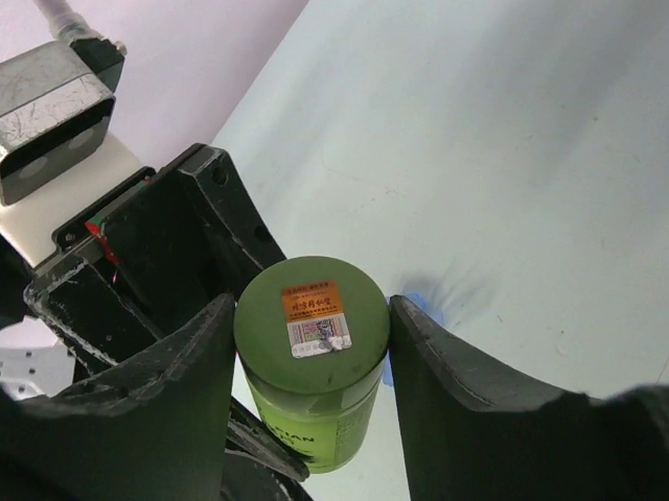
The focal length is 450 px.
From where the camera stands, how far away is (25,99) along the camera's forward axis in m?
0.122

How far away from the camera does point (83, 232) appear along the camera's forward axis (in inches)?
6.61

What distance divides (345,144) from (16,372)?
0.443m

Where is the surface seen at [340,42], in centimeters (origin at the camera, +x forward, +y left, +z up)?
(67.5, -0.8, 31.3)

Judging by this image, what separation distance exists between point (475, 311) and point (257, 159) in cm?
40.0

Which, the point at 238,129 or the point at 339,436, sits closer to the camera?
the point at 339,436

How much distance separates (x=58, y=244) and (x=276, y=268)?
8.6cm

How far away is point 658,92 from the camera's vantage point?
41.4cm

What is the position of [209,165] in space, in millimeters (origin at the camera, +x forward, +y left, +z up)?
(182, 51, 35)

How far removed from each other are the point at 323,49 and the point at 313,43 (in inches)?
1.24

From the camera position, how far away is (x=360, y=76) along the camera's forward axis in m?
0.622

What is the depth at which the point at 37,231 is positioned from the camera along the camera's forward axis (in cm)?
15.7

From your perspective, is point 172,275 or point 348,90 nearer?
point 172,275

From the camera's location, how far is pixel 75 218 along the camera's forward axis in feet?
0.541

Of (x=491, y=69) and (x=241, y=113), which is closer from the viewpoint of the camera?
(x=491, y=69)

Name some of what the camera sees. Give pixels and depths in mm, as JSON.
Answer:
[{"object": "lid", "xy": [312, 333], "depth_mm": 129}]

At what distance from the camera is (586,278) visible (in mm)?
385

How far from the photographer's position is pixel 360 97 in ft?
1.991
